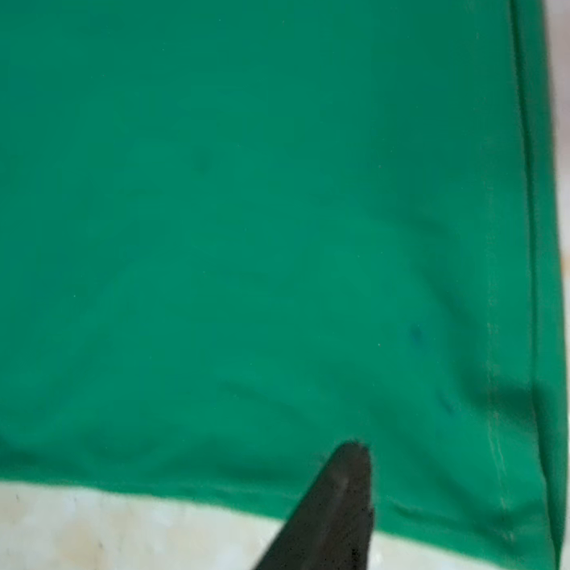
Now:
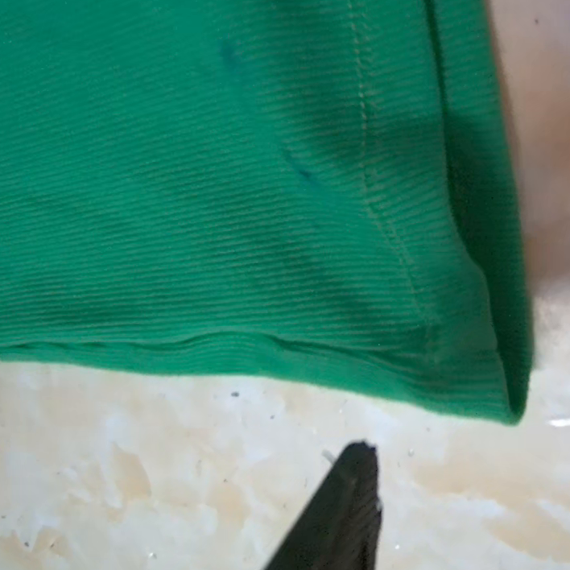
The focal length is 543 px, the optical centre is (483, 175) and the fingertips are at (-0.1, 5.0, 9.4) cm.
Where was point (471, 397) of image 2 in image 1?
[528, 563]
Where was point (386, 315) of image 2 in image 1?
[479, 501]
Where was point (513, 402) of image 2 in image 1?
[555, 566]
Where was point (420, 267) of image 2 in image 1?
[508, 474]
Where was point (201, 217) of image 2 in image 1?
[360, 419]
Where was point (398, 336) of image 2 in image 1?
[486, 516]
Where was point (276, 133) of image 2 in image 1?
[437, 383]
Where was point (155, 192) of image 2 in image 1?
[329, 397]
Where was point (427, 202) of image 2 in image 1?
[523, 437]
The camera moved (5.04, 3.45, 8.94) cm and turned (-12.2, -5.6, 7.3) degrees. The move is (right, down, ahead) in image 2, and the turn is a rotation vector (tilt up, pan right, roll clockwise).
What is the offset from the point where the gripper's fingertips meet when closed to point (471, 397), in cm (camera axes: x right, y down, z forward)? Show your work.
In image 1: (528, 563)
Lens distortion: small
Corrected for the turn = (528, 563) rotated by (12.2, 5.6, -7.3) degrees = (611, 403)
Parallax in x = 611 - 471 = 140 px
Pixels from centre = 611 - 483 = 128 px
Depth = (focal length * move right - pixels from centre * move ahead) / parallax = (543 * 5.04 - 128 * 8.94) / 140 = (2736.72 - 1144.32) / 140 = 1592.4 / 140 = 11.4 cm
Right of the camera ≈ -0.3 cm
Down from the camera ≈ 4.4 cm
From the fingertips = (right, down, depth) - fingertips = (-0.3, 4.4, 11.4) - (-0.1, 5.0, 9.4) = (-0.2, -0.6, 2.0) cm
Would the fingertips close on that exact spot? no
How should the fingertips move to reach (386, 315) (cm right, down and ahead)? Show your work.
In image 1: (479, 501)
Lens distortion: small
Corrected for the turn = (479, 501) rotated by (12.2, 5.6, -7.3) degrees = (561, 356)
Parallax in x = 561 - 386 = 175 px
Pixels from centre = 561 - 483 = 78 px
Depth = (focal length * move right - pixels from centre * move ahead) / parallax = (543 * 5.04 - 78 * 8.94) / 175 = (2736.72 - 697.32) / 175 = 2039.4 / 175 = 11.7 cm
Right of the camera ≈ -2.1 cm
Down from the camera ≈ 2.8 cm
From the fingertips = (right, down, depth) - fingertips = (-2.1, 2.8, 11.7) - (-0.1, 5.0, 9.4) = (-2.0, -2.2, 2.3) cm
Would the fingertips close on that exact spot? no
